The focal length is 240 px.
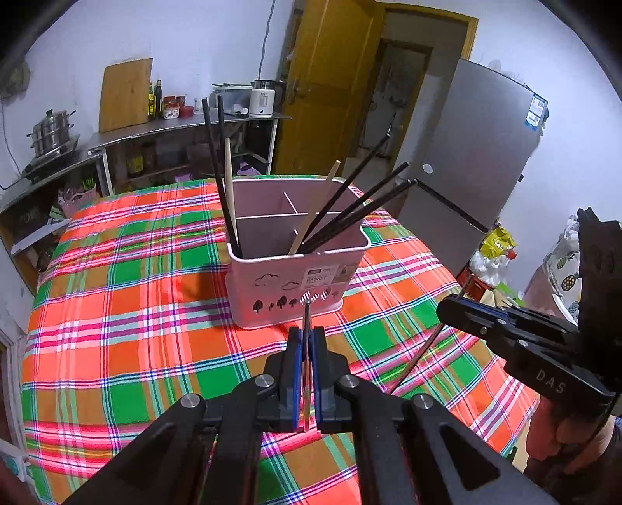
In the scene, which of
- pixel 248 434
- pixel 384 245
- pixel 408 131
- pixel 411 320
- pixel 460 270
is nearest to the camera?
pixel 248 434

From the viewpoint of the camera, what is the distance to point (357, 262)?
0.261 meters

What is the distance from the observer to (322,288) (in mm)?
273

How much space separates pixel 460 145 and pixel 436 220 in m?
0.427

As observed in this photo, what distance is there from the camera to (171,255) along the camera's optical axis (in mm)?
314

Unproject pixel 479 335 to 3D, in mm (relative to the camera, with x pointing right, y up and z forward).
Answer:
(109, -40, 120)

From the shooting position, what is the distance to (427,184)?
1.089m

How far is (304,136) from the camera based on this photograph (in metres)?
1.570

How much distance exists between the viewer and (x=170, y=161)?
1.233 metres

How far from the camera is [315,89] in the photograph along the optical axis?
1323 mm

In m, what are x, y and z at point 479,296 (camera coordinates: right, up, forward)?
(1.013, -0.149, 1.151)

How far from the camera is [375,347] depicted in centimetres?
28.5

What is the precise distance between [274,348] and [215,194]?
376 mm

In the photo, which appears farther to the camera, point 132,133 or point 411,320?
point 132,133

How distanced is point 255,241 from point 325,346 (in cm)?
16.6

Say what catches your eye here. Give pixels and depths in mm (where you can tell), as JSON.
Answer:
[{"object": "pink utensil basket", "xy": [296, 268], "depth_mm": 227}, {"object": "slim metal chopstick", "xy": [426, 345]}, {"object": "thin metal chopstick", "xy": [306, 323]}, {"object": "steel fridge", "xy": [467, 163], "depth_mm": 874}, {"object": "yellow-brown door", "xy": [323, 78], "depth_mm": 1287}, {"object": "pale wooden chopstick", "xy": [228, 187], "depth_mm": 188}]

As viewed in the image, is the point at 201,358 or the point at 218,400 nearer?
the point at 218,400

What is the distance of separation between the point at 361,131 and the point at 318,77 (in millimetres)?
2015
